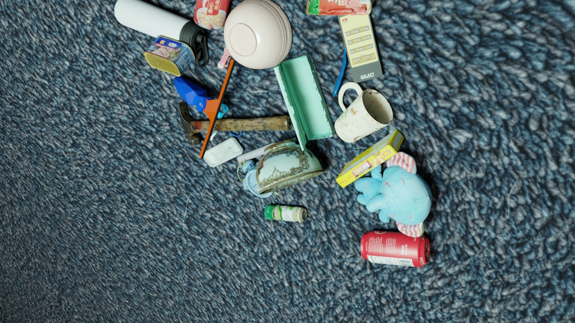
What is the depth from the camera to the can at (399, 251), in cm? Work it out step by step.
Edges: (360, 245), (430, 251)
Physical size parallel to the image plane ≈ 16.0 cm
Size in pixels = √((430 - 360)² + (251 - 245)²) = 70 px
Focal length ≈ 410 px
Depth = focal length × physical size / size in pixels = 410 × 16.0 / 70 = 93.7 cm
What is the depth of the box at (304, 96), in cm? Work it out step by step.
Edges: (291, 58), (317, 139)
Physical size parallel to the image plane ≈ 17.9 cm
Size in pixels = √((317 - 291)² + (139 - 58)²) = 85 px
Depth = focal length × physical size / size in pixels = 410 × 17.9 / 85 = 86.3 cm
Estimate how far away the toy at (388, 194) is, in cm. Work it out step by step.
Edges: (375, 167), (421, 235)
Physical size parallel to the image plane ≈ 17.4 cm
Size in pixels = √((421 - 375)² + (235 - 167)²) = 82 px
Depth = focal length × physical size / size in pixels = 410 × 17.4 / 82 = 87.0 cm
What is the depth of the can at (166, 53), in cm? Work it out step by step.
Edges: (148, 48), (190, 63)
Physical size parallel to the image plane ≈ 10.1 cm
Size in pixels = √((190 - 148)² + (63 - 48)²) = 45 px
Depth = focal length × physical size / size in pixels = 410 × 10.1 / 45 = 92.0 cm
